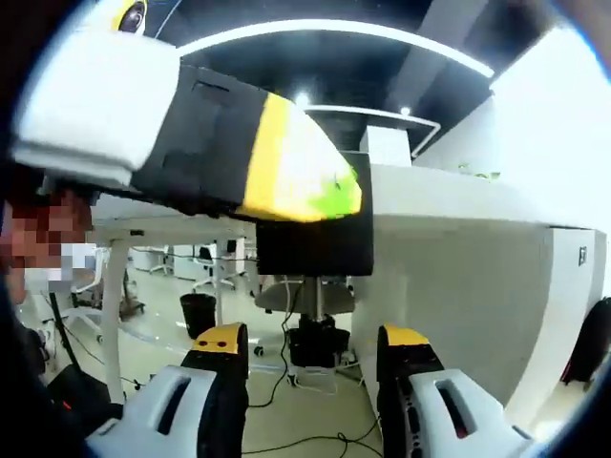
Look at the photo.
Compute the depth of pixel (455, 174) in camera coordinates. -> About 3.2 in from the camera.
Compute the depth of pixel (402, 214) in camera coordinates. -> About 3.1 in from the camera.
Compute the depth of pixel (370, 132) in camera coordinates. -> About 120.2 in from the camera.
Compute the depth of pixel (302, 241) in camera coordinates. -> About 3.0 in from the camera.
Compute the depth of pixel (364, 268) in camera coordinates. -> About 3.0 in from the camera.
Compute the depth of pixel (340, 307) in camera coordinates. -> About 34.9 in from the camera.
